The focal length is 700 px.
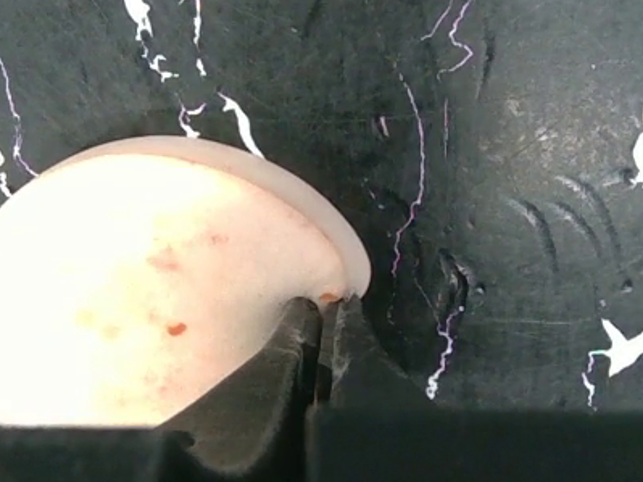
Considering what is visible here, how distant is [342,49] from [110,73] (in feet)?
0.15

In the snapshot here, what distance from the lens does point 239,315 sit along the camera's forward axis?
0.467 feet

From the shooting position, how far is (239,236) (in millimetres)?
135

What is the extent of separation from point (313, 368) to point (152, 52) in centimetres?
6.9

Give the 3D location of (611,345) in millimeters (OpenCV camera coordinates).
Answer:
(64, 23, 150)

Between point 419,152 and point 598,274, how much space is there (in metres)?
0.05

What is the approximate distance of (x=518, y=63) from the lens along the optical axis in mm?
127

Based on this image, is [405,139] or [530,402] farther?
[530,402]

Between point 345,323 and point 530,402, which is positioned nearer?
point 345,323

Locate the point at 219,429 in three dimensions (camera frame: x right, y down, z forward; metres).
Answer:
(-0.011, 0.021, 0.077)

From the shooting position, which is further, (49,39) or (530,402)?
(530,402)

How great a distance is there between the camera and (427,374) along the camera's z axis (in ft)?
0.52

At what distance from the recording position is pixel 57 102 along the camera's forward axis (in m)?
0.14

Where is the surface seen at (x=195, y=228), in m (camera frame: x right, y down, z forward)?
(-0.024, -0.003, 0.135)

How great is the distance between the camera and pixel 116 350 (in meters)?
0.15

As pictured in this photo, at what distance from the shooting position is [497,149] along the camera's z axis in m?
0.13

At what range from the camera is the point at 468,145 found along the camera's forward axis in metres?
0.14

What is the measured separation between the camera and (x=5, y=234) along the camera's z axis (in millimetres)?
142

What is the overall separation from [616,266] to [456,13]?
6.2cm

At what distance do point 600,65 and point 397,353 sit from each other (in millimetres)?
74
